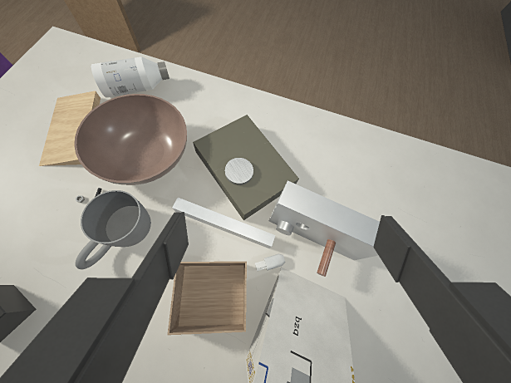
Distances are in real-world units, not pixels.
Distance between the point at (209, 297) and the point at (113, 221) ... 183mm
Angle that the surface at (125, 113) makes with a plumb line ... 30°
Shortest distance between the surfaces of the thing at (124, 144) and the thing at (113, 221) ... 11mm
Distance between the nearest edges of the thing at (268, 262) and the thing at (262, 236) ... 12mm
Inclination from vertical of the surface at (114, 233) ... 90°
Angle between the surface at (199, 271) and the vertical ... 90°
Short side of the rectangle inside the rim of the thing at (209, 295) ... 76mm
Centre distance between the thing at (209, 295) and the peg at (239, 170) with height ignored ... 179mm
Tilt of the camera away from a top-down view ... 21°
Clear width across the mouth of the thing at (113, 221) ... 68mm
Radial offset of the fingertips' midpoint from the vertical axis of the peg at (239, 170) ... 143mm
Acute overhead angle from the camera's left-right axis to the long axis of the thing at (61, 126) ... 85°
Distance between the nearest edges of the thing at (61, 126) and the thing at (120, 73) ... 13mm
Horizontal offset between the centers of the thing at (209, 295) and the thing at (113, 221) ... 163mm
